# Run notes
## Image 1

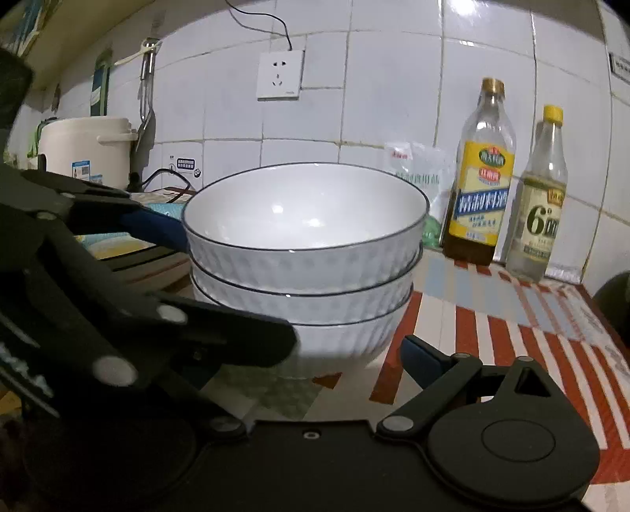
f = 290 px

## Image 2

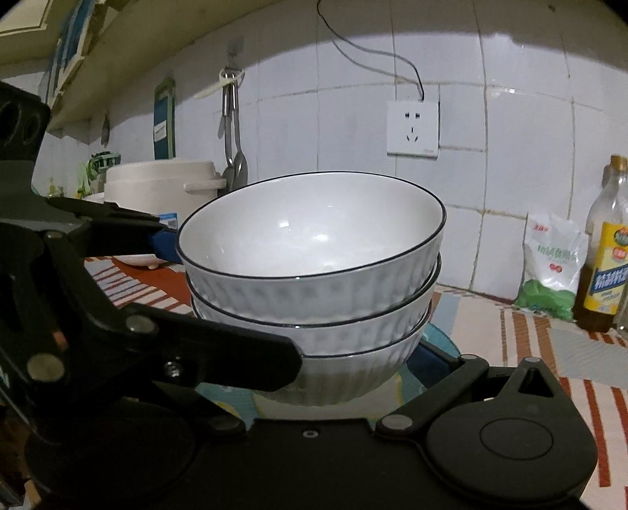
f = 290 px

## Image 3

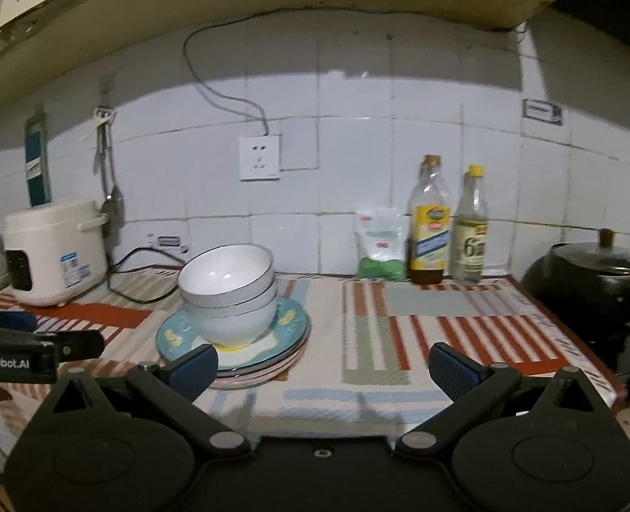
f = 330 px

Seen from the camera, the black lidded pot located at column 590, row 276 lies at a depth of 42.5 centimeters.
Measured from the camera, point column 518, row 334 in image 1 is 20.5 centimeters away.
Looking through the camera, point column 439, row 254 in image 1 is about 36.8 centimeters away.
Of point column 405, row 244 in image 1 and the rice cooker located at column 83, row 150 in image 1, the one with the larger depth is the rice cooker located at column 83, row 150 in image 1.
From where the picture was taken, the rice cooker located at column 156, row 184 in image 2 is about 46.1 centimeters away.
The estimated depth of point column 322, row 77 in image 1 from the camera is 40.6 centimeters.
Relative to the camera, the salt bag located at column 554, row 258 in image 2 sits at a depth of 31.9 centimeters.
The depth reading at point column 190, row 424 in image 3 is 6.0 centimeters.
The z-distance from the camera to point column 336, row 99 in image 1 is 41.2 centimeters.
